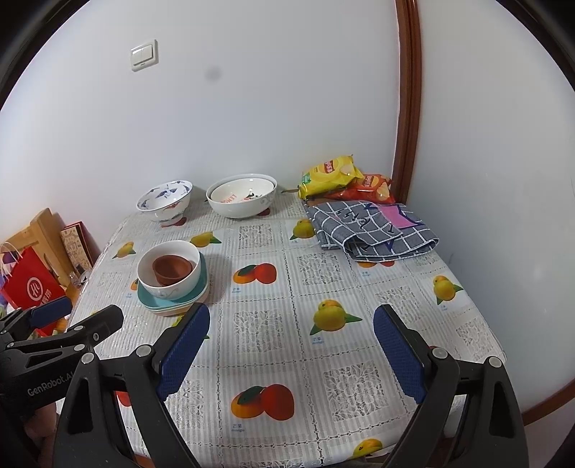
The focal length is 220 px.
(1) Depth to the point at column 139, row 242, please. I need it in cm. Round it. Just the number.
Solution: 51
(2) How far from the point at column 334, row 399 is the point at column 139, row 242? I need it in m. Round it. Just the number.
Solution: 0.59
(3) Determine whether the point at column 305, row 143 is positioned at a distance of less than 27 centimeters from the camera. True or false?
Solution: False
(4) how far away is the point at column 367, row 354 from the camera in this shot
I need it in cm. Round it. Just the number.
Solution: 29
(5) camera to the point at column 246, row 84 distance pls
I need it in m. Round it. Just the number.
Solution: 0.49
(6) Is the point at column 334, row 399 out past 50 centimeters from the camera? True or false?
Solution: False
